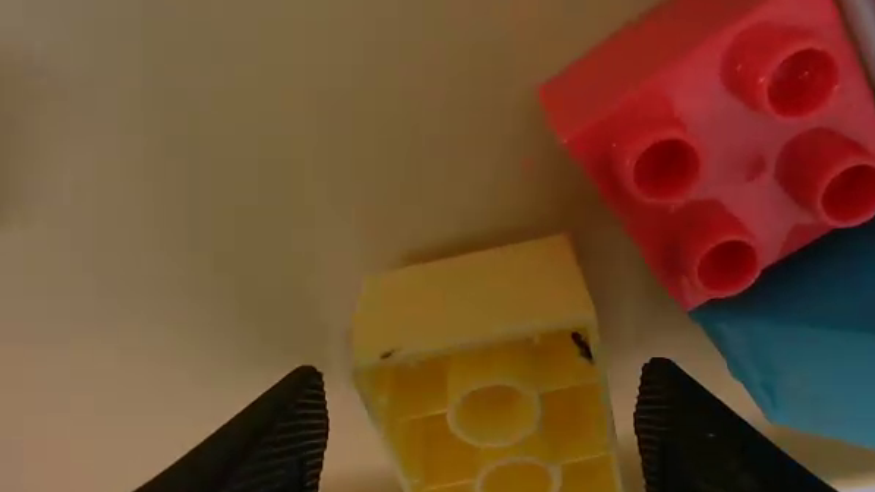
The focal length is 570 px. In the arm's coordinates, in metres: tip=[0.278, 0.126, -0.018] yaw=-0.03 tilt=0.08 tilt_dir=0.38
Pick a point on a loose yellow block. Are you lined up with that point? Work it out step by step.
Loose yellow block: at (477, 305)
Going straight down, the gripper lands at: (484, 394)
Error right in the picture ~ -0.002 m
Error up in the picture ~ 0.022 m
Picture right, in the arm's axes = (cos(yaw), sin(yaw)) = (cos(-0.03), sin(-0.03)) = (1.000, -0.030)
Picture up, in the arm's axes = (-sin(yaw), cos(yaw)) = (0.030, 1.000)
Move = error right * picture right + error up * picture up = -0.002 * (1.000, -0.030) + 0.022 * (0.030, 1.000) = (-0.001, 0.022) m
New position = tip + move = (0.278, 0.126) + (-0.001, 0.022) = (0.277, 0.148) m
Distance to move = sqrt((-0.001)**2 + 0.022**2) = 0.022 m
Lined up (within 0.02 m)? 0.022 >= 0.02, so no
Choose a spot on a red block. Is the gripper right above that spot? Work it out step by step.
Red block: at (748, 123)
Going straight down, the gripper lands at: (484, 394)
Error right in the picture ~ 0.030 m
Error up in the picture ~ 0.050 m
Picture right, in the arm's axes = (cos(yaw), sin(yaw)) = (cos(-0.03), sin(-0.03)) = (1.000, -0.030)
Picture up, in the arm's axes = (-sin(yaw), cos(yaw)) = (0.030, 1.000)
Move = error right * picture right + error up * picture up = 0.030 * (1.000, -0.030) + 0.050 * (0.030, 1.000) = (0.032, 0.049) m
New position = tip + move = (0.278, 0.126) + (0.032, 0.049) = (0.310, 0.175) m
Distance to move = sqrt(0.032**2 + 0.049**2) = 0.059 m
Lined up (within 0.02 m)? 0.059 >= 0.02, so no
